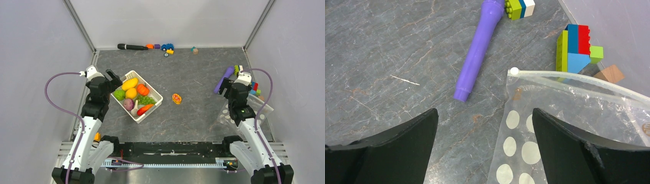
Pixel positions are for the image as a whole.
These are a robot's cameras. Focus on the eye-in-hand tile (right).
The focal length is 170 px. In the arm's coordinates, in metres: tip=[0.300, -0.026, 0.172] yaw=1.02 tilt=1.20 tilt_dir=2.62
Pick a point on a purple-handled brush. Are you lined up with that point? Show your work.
Purple-handled brush: at (478, 50)
Where the gripper would land if lowered straight down: (491, 128)
Offset right in the picture ~ -0.022 m
Offset up in the picture ~ 0.143 m
Picture right, in the arm's axes = (cos(yaw), sin(yaw)) = (cos(1.02), sin(1.02)) = (0.523, 0.852)
Picture up, in the arm's axes = (-sin(yaw), cos(yaw)) = (-0.852, 0.523)
Move = offset right * picture right + offset up * picture up = -0.022 * (0.523, 0.852) + 0.143 * (-0.852, 0.523) = (-0.133, 0.056) m
Target = tip + move = (0.300, -0.026) + (-0.133, 0.056) = (0.167, 0.030) m
Length of the move = sqrt((-0.133)**2 + 0.056**2) = 0.144 m
Lined up (within 0.02 m)? 0.144 >= 0.02, so no
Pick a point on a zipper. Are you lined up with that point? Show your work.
Zipper: at (574, 78)
Where the gripper would land if lowered straight down: (491, 128)
Offset right in the picture ~ 0.146 m
Offset up in the picture ~ 0.080 m
Picture right, in the arm's axes = (cos(yaw), sin(yaw)) = (cos(1.02), sin(1.02)) = (0.523, 0.852)
Picture up, in the arm's axes = (-sin(yaw), cos(yaw)) = (-0.852, 0.523)
Move = offset right * picture right + offset up * picture up = 0.146 * (0.523, 0.852) + 0.080 * (-0.852, 0.523) = (0.008, 0.166) m
Target = tip + move = (0.300, -0.026) + (0.008, 0.166) = (0.308, 0.140) m
Length of the move = sqrt(0.008**2 + 0.166**2) = 0.166 m
Lined up (within 0.02 m)? 0.166 >= 0.02, so no
